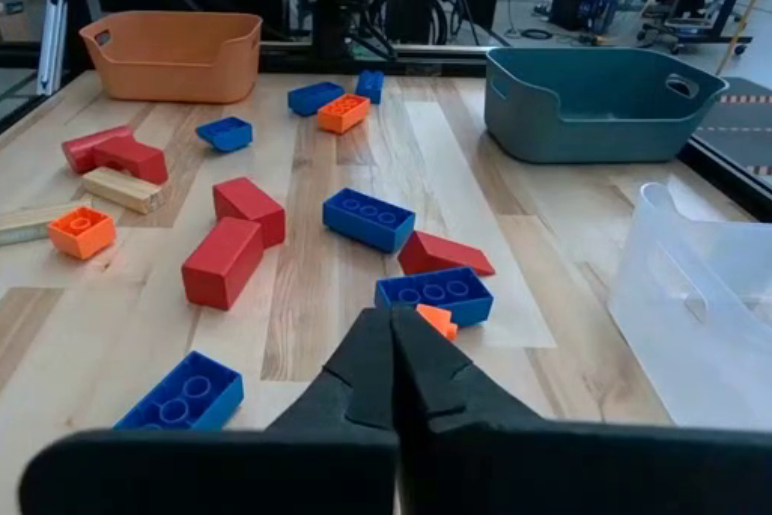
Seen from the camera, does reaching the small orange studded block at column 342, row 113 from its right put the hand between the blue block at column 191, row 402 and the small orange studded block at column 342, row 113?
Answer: No
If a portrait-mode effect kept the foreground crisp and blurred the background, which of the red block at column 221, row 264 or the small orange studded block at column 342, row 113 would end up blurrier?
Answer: The small orange studded block
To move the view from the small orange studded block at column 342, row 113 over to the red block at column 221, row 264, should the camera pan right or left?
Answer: Left
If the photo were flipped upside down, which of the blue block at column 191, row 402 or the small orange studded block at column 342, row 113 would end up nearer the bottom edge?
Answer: The small orange studded block
